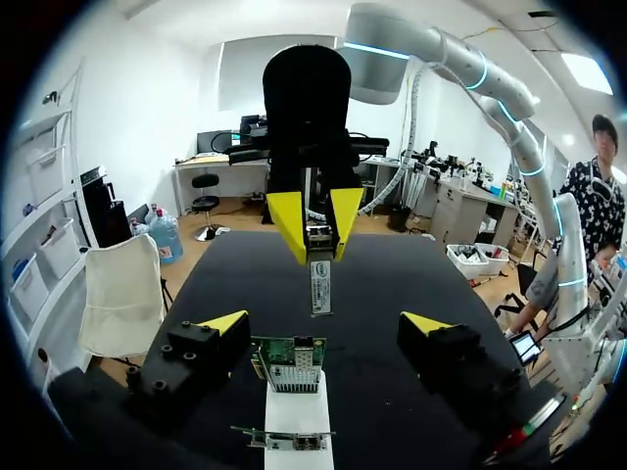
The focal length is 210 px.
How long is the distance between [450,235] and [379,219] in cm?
105.6

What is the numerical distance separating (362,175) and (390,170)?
16.57 inches

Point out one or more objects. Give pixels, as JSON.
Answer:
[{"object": "green network card", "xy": [294, 360]}]

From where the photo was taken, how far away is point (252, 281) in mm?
408

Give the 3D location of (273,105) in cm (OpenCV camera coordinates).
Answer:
(-3.9, -10.6, 13.5)

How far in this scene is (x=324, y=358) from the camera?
273 mm

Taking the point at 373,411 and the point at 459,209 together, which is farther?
the point at 459,209

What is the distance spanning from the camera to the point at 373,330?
0.323m

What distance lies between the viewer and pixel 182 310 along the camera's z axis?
309 mm

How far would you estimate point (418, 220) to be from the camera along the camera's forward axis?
2589mm

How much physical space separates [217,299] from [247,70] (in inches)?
121.69

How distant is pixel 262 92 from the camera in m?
2.206

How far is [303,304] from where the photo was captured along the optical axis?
369mm

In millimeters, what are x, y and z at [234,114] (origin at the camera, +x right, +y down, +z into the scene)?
(-1248, -1778, 2328)

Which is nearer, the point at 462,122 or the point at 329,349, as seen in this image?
the point at 329,349

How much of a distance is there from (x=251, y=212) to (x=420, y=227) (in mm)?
2229

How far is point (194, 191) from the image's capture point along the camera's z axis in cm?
254.9

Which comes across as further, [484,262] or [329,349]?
[484,262]
